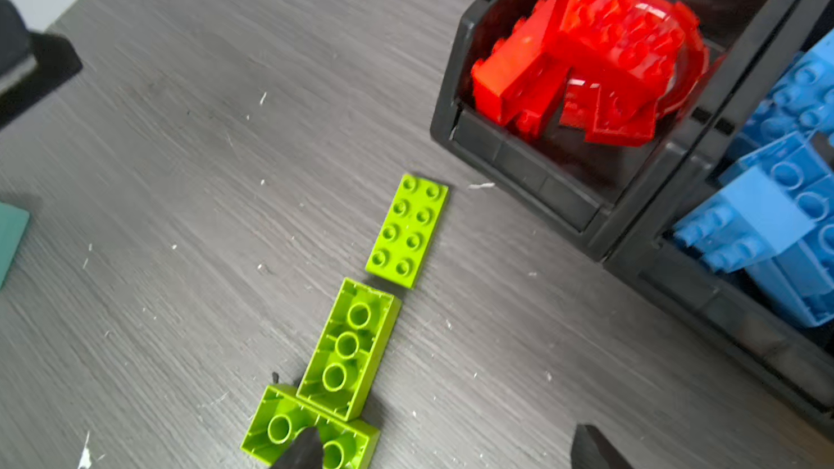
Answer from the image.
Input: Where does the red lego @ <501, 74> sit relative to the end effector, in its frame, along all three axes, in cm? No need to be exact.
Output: It's 3 centimetres right, 7 centimetres up and 14 centimetres forward.
